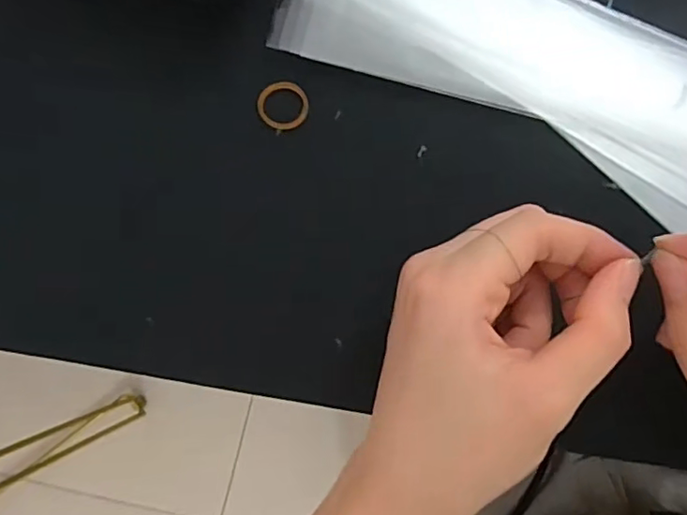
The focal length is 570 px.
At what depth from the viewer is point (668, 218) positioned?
0.698 ft

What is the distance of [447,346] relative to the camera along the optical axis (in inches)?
6.39

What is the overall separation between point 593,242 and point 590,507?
1.126 feet

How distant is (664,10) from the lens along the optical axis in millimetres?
213

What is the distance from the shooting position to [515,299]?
195mm

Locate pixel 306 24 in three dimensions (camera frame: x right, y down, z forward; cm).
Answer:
(-1.4, -9.4, 22.4)

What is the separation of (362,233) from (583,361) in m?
0.194

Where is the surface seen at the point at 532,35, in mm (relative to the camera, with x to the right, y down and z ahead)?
(77, -91, 216)

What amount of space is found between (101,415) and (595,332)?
94.6 cm

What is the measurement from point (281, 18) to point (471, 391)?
162 mm

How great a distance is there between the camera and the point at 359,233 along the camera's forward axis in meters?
0.340

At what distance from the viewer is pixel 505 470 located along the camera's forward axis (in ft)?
0.562

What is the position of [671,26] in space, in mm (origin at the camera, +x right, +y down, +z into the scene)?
(137, -96, 213)

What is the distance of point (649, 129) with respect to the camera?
0.696 feet

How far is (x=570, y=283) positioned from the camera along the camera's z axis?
18.2cm

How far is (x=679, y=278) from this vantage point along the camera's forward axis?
0.161m
